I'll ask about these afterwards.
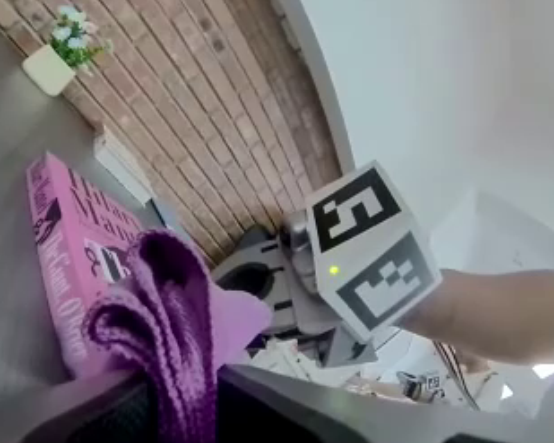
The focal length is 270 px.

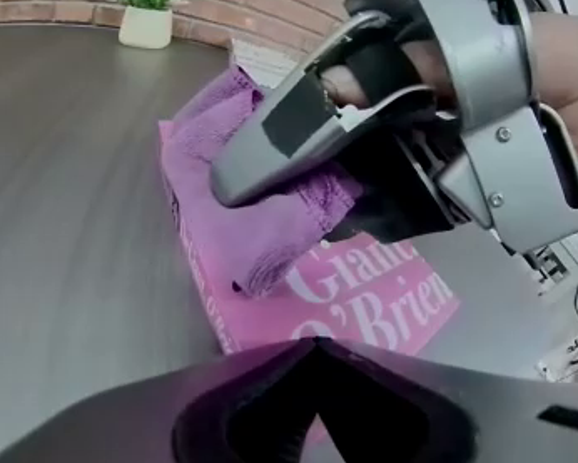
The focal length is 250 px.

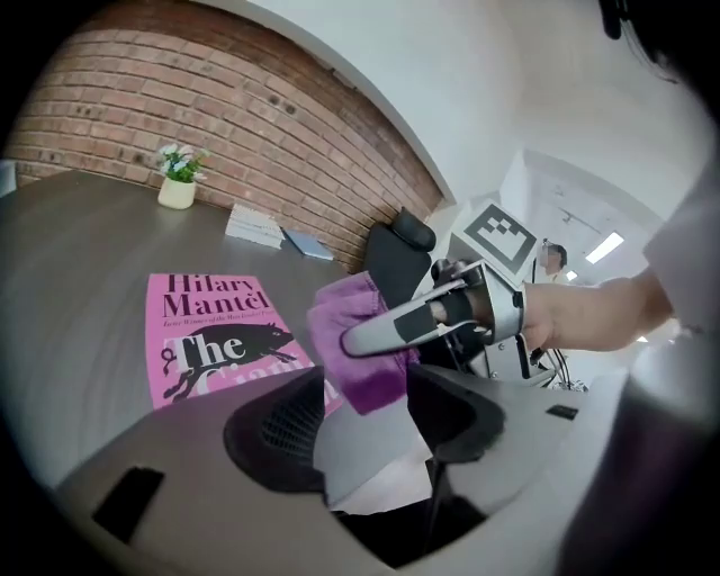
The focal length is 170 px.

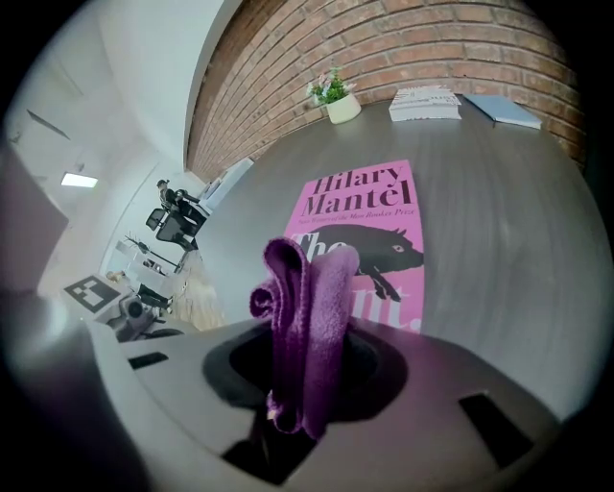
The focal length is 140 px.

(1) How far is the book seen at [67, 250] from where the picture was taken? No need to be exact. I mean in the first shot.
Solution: Approx. 14 cm.
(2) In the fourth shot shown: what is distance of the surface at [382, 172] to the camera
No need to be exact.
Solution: Approx. 16 cm.
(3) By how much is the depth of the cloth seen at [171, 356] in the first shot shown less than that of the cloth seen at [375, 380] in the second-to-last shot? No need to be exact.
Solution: 5 cm.
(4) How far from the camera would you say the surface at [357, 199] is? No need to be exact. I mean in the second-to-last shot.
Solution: Approx. 81 cm.
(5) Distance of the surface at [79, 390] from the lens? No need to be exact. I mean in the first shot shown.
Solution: Approx. 6 cm.
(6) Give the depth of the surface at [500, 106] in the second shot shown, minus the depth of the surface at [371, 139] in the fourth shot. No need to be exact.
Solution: -20 cm.
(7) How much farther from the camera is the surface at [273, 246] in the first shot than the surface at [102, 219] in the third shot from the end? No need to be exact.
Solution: 9 cm.
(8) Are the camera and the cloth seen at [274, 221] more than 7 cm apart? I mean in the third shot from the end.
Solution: Yes.
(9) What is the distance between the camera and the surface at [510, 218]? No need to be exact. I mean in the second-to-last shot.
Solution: Approx. 12 cm.
